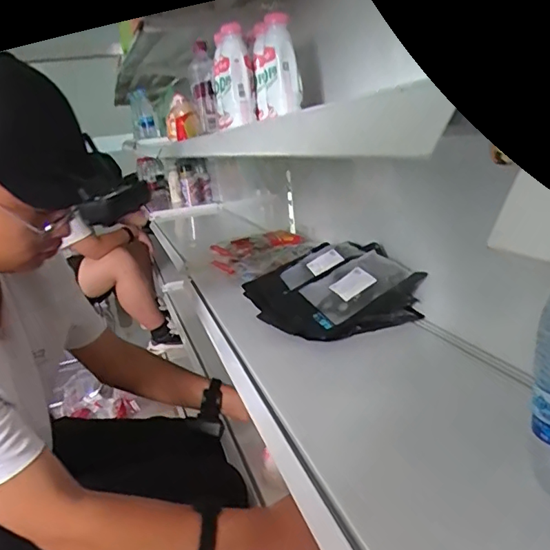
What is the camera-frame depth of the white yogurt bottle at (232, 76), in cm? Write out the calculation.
Opposite edges: (228, 22), (237, 127)
Real size across the view ≈ 20.0 cm
Size in pixels = √((237 − 228)² + (127 − 22)²) = 105 px
Focal length ≈ 520 px
Distance = focal length × real size / size in pixels = 520 × 20.0 / 105 = 99.0 cm
